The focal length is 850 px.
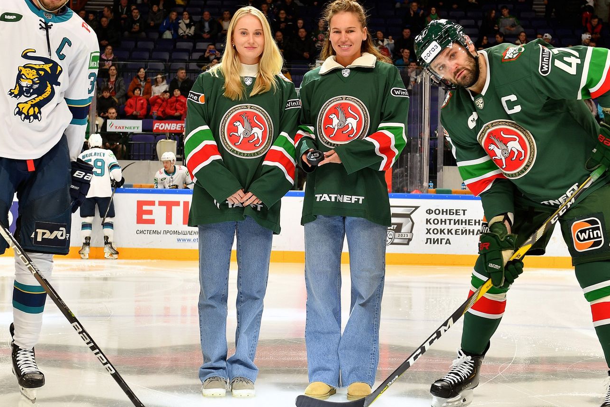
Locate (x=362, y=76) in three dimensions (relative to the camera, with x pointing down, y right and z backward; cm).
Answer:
(-51, 23, -339)

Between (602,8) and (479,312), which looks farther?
(602,8)

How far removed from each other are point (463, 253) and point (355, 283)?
685 centimetres

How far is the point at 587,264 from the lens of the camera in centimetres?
305

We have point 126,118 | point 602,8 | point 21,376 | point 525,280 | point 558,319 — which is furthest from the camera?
point 602,8

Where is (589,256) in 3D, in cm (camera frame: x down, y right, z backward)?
(19, 100, -301)

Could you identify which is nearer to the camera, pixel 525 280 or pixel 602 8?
pixel 525 280

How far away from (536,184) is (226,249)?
1.24 meters

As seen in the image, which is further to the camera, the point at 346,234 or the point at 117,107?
the point at 117,107

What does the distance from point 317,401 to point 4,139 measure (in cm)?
154

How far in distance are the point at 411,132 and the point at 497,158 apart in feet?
20.4

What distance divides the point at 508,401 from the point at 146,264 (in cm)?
656

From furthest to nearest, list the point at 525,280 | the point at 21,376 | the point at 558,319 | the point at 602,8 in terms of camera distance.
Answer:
the point at 602,8
the point at 525,280
the point at 558,319
the point at 21,376

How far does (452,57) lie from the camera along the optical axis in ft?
10.2

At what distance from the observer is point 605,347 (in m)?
3.03

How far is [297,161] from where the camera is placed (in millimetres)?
3515

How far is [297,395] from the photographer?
11.0 feet

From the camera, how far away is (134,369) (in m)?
3.81

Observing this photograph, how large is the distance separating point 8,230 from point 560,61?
2.14m

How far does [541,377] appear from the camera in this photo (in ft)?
12.5

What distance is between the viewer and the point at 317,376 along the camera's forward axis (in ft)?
11.0

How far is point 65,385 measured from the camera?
3.45m

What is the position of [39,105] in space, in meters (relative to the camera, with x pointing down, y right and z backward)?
(-0.38, -1.04, -3.30)
